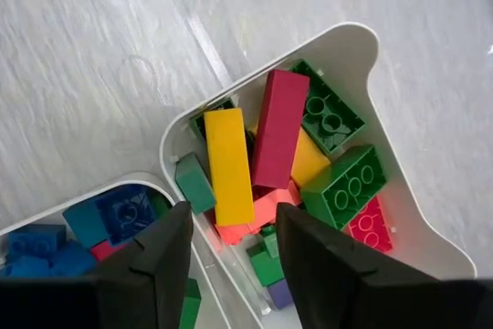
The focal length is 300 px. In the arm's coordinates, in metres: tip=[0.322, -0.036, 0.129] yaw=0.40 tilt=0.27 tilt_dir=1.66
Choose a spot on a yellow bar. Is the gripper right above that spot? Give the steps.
Yellow bar: pixel (227, 165)
Where the gripper would land: (213, 180)
Error right in the picture ≈ 0.010 m
Error up in the picture ≈ 0.009 m
Picture right, in the arm's axes = (cos(yaw), sin(yaw)) = (cos(0.40), sin(0.40)) = (0.921, 0.389)
Picture up, in the arm's axes = (-sin(yaw), cos(yaw)) = (-0.389, 0.921)
Move = error right * picture right + error up * picture up = 0.010 * (0.921, 0.389) + 0.009 * (-0.389, 0.921) = (0.006, 0.012) m
New position = tip + move = (0.322, -0.036) + (0.006, 0.012) = (0.328, -0.024) m
Distance to move = sqrt(0.006^2 + 0.012^2) = 0.013 m
Lined up (within 0.02 m)? 0.013 < 0.02, so yes
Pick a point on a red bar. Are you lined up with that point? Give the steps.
Red bar: pixel (278, 126)
Where the gripper would land: (213, 180)
Error right in the picture ≈ 0.043 m
Error up in the picture ≈ 0.035 m
Picture right, in the arm's axes = (cos(yaw), sin(yaw)) = (cos(0.40), sin(0.40)) = (0.921, 0.389)
Picture up, in the arm's axes = (-sin(yaw), cos(yaw)) = (-0.389, 0.921)
Move = error right * picture right + error up * picture up = 0.043 * (0.921, 0.389) + 0.035 * (-0.389, 0.921) = (0.026, 0.049) m
New position = tip + move = (0.322, -0.036) + (0.026, 0.049) = (0.348, 0.013) m
Distance to move = sqrt(0.026^2 + 0.049^2) = 0.055 m
Lined up (within 0.02 m)? 0.055 >= 0.02, so no
